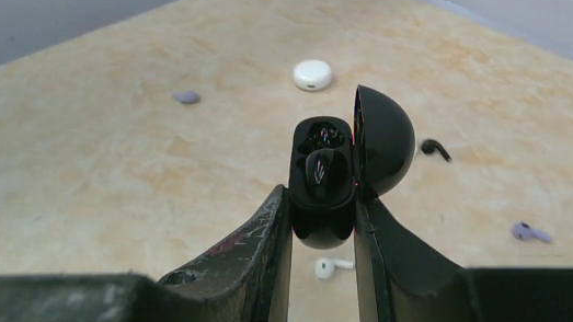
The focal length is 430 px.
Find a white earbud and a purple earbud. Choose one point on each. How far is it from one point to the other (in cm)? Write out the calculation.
White earbud: pixel (325, 266), depth ≈ 34.1 cm
Purple earbud: pixel (523, 231), depth ≈ 36.4 cm
Offset in the image plane ≈ 16.9 cm
Depth offset = 36.4 - 34.1 = 2.3 cm
Straight-line distance = √(offset in the image plane² + depth offset²) = √(16.9² + 2.3²) = 17.1 cm
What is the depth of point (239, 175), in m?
0.427
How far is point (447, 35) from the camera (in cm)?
62.6
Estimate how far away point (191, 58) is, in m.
0.587
